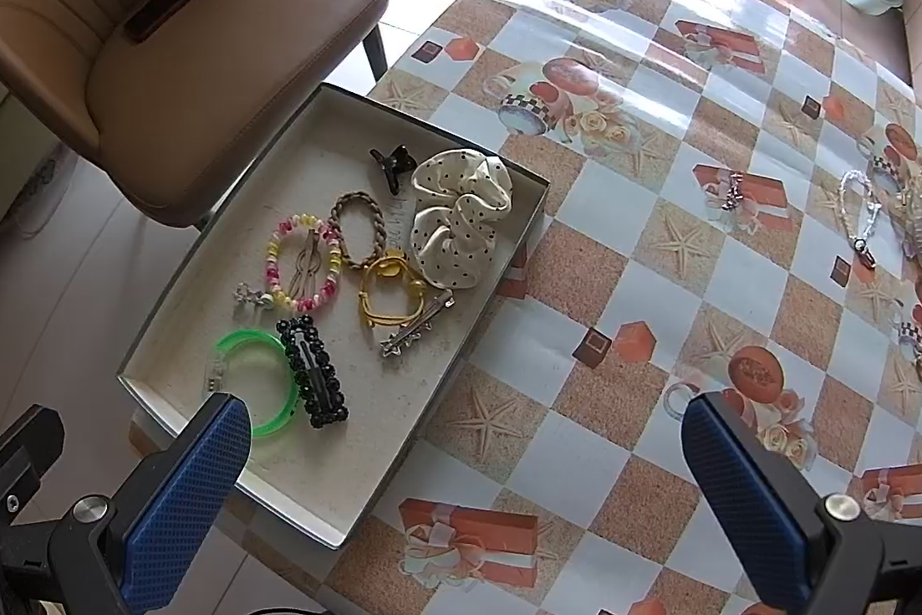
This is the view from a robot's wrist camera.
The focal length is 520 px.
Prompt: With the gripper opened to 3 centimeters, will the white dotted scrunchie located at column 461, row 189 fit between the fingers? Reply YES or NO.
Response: NO

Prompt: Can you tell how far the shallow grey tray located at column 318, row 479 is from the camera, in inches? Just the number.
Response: 12.6

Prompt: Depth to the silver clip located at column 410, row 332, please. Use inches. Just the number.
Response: 13.9

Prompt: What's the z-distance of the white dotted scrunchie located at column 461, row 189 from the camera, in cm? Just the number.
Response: 37.0

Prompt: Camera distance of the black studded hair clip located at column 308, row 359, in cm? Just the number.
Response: 33.8

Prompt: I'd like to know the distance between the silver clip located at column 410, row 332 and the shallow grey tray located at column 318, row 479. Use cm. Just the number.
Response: 12.4

